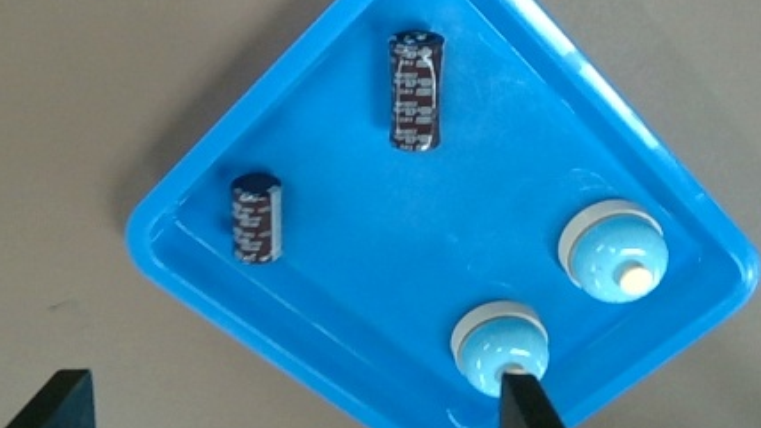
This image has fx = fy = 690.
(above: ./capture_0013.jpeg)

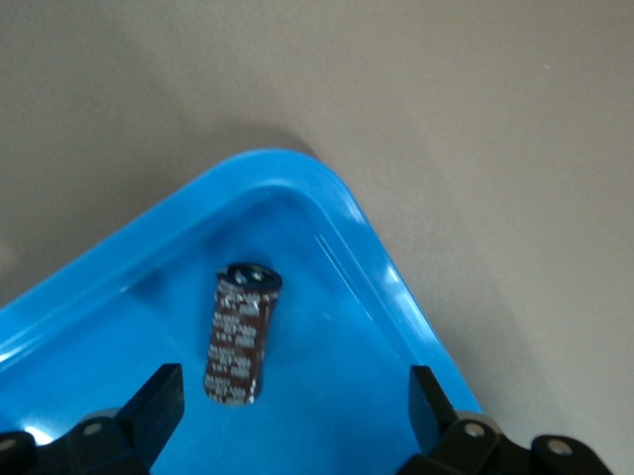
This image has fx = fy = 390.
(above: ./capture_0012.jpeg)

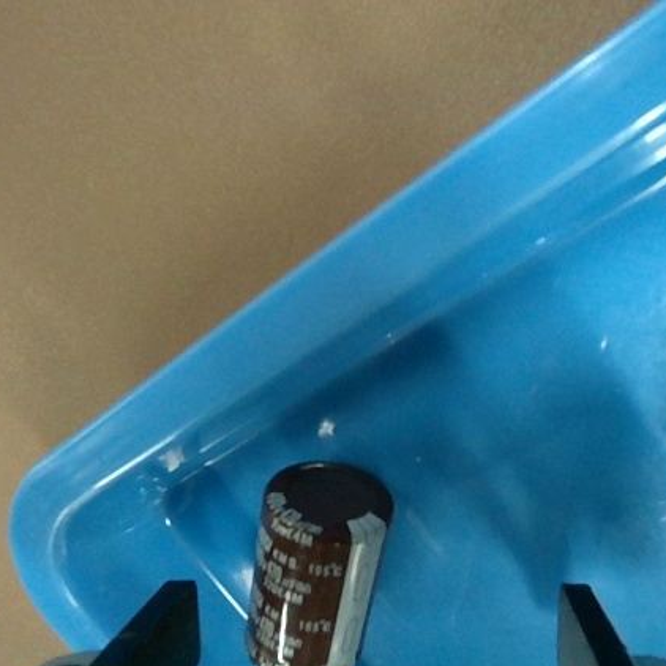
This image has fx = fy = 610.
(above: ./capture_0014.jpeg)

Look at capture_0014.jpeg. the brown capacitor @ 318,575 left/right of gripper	left
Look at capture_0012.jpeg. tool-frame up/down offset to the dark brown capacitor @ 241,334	up: 2.1 cm
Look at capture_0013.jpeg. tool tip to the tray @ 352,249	27.4 cm
